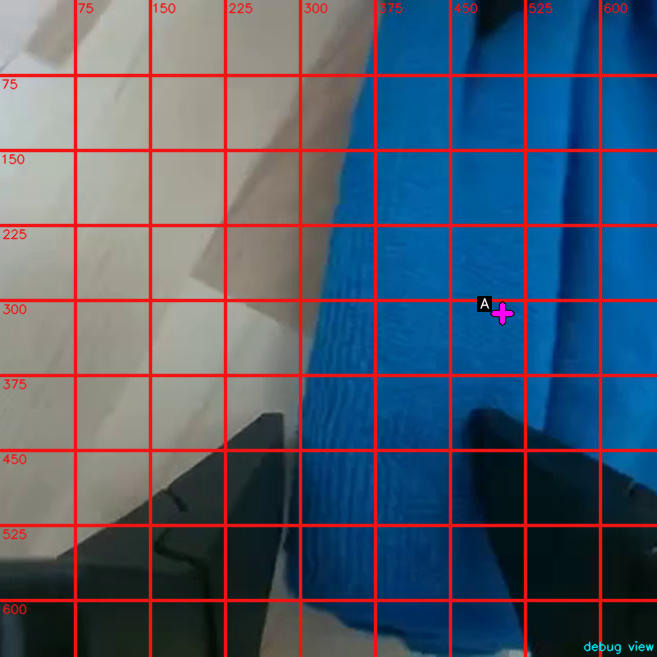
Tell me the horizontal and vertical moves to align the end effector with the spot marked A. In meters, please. 0.023 right, 0.019 up
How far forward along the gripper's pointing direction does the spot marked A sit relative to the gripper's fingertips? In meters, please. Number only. 0.010
